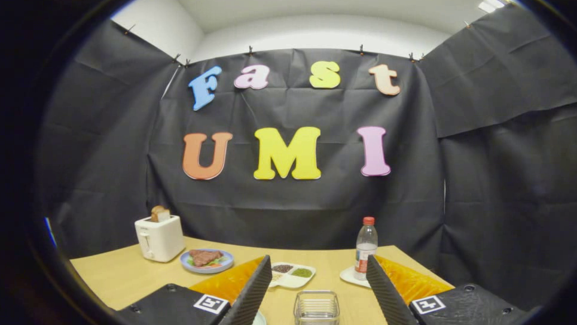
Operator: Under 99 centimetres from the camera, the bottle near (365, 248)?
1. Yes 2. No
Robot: 1. Yes
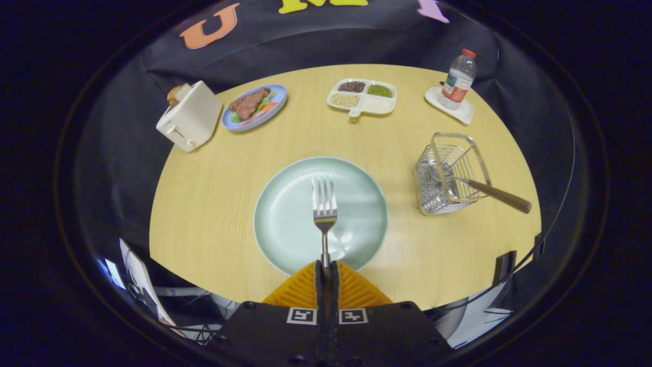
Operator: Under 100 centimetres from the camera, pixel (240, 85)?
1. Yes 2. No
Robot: 1. Yes
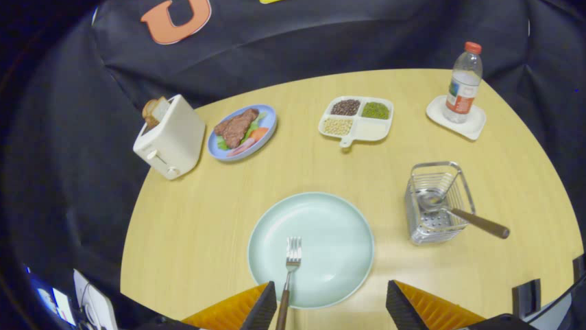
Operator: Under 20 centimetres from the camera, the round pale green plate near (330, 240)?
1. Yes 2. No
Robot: 2. No
